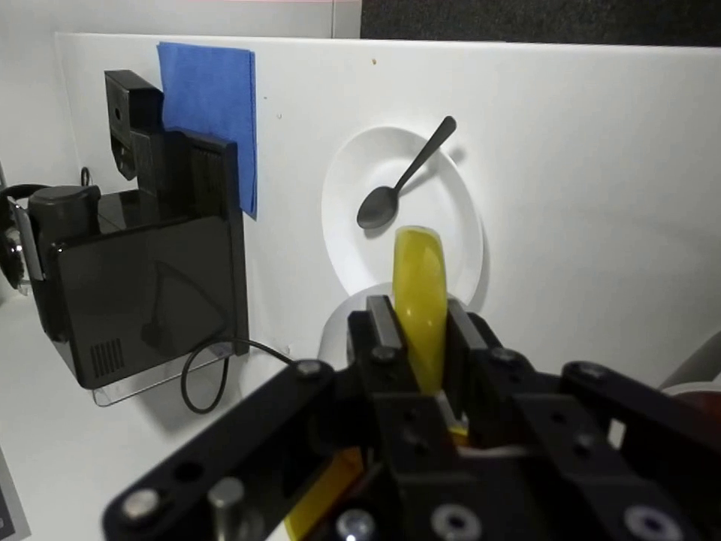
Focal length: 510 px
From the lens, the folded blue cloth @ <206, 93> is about 65cm away.
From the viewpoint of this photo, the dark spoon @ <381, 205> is 46cm away.
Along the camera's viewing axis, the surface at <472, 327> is 15cm out.
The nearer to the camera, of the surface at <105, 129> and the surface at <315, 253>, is the surface at <315, 253>.
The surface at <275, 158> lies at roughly 59cm from the camera.
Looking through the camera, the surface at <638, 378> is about 36cm away.
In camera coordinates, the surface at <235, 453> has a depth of 9cm.
